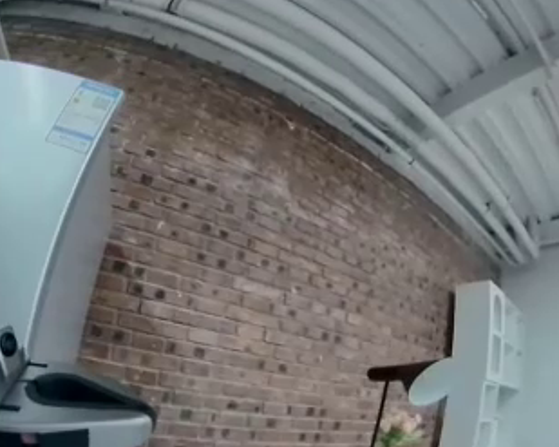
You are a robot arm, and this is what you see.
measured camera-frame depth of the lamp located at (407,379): 0.55 m
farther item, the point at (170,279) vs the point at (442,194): the point at (442,194)
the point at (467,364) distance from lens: 1.45 m
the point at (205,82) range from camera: 1.34 m
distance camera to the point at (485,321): 1.51 m
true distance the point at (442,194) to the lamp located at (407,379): 1.95 m
